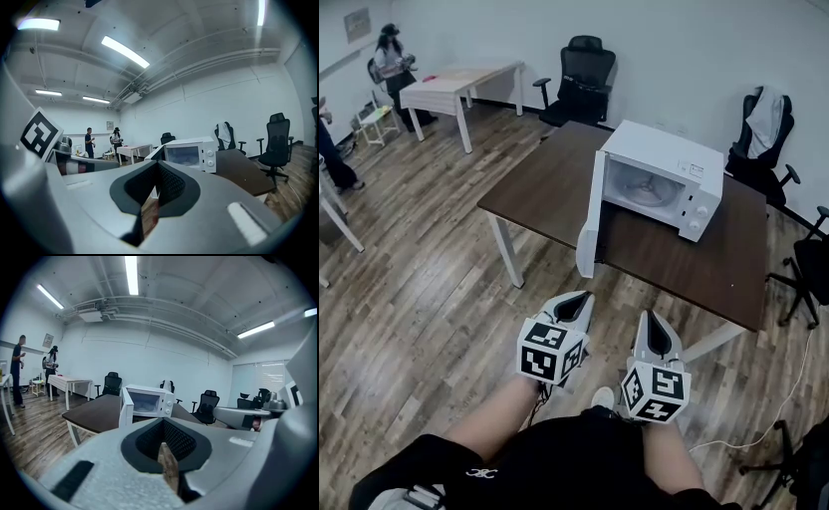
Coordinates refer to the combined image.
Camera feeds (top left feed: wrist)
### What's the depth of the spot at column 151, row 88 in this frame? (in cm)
Approximately 253.6 cm.

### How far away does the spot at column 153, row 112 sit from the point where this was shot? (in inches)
Approximately 119.0 in.

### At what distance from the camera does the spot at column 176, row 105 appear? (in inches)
Approximately 95.6 in.

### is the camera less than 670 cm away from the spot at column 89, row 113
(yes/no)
Yes.

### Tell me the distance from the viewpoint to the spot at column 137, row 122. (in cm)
Approximately 365.3 cm.

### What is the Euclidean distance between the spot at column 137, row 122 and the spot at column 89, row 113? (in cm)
Approximately 293.2 cm.

